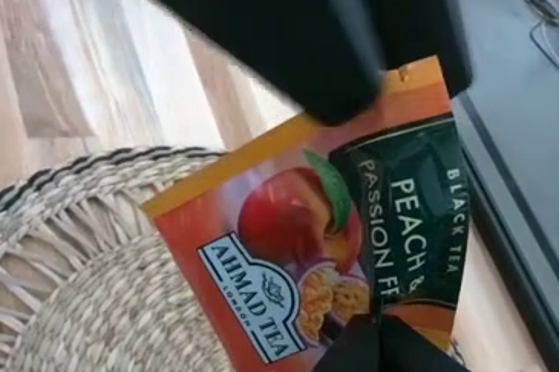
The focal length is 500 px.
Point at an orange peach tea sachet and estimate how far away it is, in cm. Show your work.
Position in the image: (314, 227)
Endpoints: (205, 310), (465, 188)
Size in pixels = √((465 − 205)² + (310 − 188)²) = 287 px
Physical size ≈ 6.8 cm
Depth = focal length × physical size ÷ size in pixels = 500 × 6.8 ÷ 287 = 11.8 cm
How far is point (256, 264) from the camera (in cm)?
11.6
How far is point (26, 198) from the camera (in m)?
0.295
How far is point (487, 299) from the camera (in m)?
0.448
